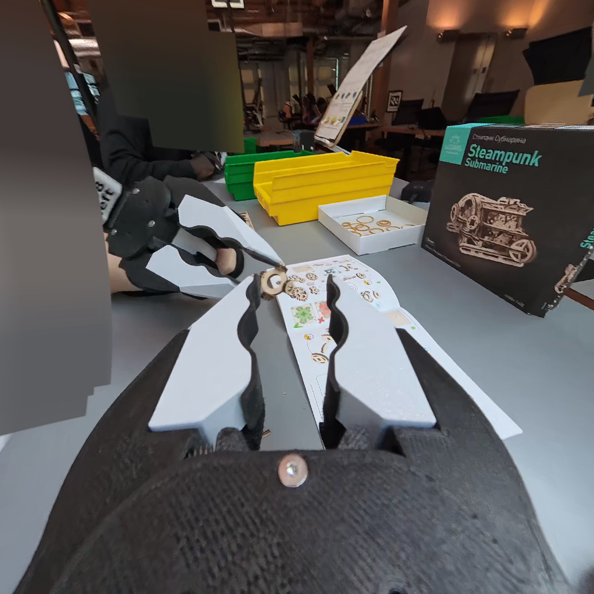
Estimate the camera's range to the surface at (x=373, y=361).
7.9 centimetres
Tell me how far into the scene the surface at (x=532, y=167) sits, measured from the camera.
24.2 centimetres
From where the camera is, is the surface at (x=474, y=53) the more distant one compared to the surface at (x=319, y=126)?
yes
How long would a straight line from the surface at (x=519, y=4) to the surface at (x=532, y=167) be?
746.3 centimetres
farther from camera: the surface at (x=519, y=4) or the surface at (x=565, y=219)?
the surface at (x=519, y=4)
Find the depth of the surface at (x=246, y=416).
7.4 centimetres
